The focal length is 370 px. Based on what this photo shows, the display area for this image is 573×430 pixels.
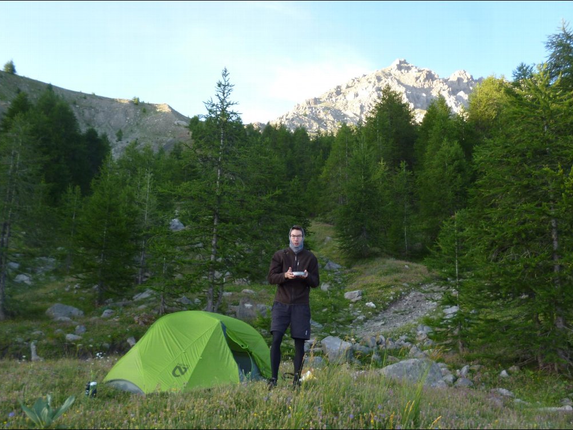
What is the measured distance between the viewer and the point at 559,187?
9.05 m

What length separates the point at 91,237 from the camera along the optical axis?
66.6 ft

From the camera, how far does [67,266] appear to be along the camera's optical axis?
2536cm

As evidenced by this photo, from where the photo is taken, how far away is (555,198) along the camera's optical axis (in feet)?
30.4

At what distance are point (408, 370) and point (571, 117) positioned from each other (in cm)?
752

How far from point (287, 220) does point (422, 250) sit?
12.3 meters

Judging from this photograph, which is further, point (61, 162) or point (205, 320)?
point (61, 162)

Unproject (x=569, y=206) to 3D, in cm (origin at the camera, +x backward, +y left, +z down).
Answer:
(-881, -660, -20)

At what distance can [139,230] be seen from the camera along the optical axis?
22.3 metres

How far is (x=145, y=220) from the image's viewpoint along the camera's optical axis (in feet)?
74.9

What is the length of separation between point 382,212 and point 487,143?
16.4 m

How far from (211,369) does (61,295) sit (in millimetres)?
18193

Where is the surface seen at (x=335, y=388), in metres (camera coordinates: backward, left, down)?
(-4.99, -0.65, 2.32)

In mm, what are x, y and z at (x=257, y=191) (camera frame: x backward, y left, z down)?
(-26159, 2091, -1655)

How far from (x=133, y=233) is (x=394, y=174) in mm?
24965

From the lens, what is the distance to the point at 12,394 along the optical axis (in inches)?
201

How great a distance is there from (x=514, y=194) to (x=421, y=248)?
20979 millimetres

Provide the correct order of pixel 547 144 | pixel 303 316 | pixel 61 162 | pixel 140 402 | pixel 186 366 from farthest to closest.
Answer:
pixel 61 162
pixel 547 144
pixel 186 366
pixel 303 316
pixel 140 402

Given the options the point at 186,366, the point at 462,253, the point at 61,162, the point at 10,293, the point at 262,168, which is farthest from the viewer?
the point at 61,162

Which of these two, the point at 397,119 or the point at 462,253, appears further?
the point at 397,119

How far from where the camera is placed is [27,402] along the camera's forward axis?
4837 mm

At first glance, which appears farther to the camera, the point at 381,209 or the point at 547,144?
the point at 381,209

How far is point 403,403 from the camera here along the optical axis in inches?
185
